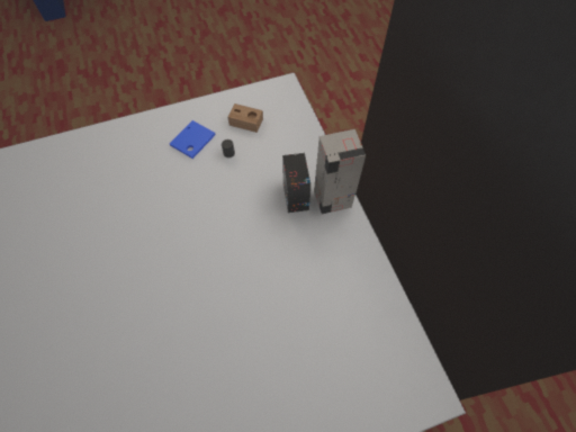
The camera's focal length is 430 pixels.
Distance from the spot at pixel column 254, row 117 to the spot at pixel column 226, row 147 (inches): 4.9
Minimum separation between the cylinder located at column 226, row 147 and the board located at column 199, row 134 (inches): 1.9
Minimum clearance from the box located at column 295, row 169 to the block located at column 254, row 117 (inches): 6.3
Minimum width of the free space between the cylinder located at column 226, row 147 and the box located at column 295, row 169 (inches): 5.5
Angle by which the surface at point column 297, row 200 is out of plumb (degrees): 0
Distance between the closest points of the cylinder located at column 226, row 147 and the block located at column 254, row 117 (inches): 2.6
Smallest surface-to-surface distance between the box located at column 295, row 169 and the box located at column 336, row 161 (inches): 0.7
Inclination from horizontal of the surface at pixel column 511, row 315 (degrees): 90
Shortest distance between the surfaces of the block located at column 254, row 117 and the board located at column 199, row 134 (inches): 1.7
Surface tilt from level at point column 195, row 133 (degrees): 1
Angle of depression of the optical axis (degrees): 62
